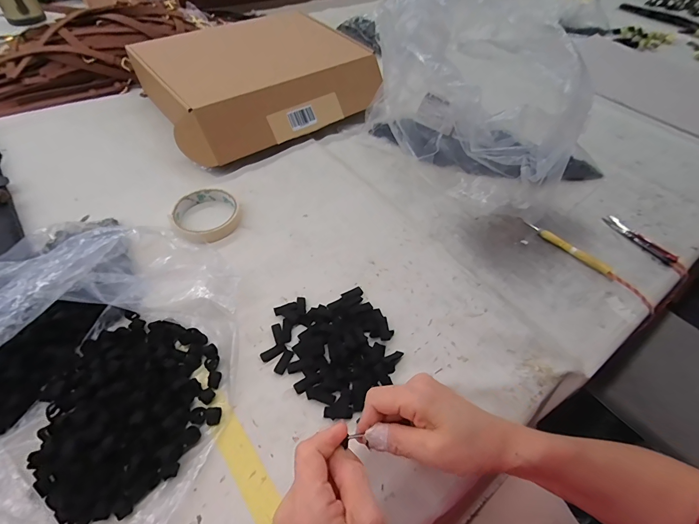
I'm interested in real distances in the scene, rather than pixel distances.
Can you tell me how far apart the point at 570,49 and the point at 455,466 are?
492 mm

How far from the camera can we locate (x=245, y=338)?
363 millimetres

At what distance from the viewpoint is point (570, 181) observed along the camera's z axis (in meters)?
0.599

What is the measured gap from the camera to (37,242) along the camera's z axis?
37.8cm

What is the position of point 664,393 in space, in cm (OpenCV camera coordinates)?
(59.2, 24.8, 64.5)

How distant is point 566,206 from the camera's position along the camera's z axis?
560 mm

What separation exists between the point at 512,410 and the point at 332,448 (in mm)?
200

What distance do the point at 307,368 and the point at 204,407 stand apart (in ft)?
0.327

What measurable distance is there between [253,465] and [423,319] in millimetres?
219

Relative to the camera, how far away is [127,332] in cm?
34.9

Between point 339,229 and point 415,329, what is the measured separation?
0.170 meters

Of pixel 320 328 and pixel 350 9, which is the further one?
pixel 350 9

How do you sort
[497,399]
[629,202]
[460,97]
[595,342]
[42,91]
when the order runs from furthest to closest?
[42,91], [629,202], [460,97], [595,342], [497,399]

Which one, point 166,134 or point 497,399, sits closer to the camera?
point 497,399

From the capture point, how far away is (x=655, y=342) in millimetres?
695

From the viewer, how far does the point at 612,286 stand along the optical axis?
0.446 meters

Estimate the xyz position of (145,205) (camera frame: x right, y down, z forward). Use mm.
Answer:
(-291, -80, 490)

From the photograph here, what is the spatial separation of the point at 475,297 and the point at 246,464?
298mm

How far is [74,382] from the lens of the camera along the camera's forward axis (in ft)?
1.018

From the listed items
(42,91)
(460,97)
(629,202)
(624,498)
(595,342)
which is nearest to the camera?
(624,498)

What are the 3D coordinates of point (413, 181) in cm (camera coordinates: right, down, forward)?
(10.3, -12.9, 55.5)

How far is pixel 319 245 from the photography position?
1.476ft

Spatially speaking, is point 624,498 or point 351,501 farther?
point 624,498
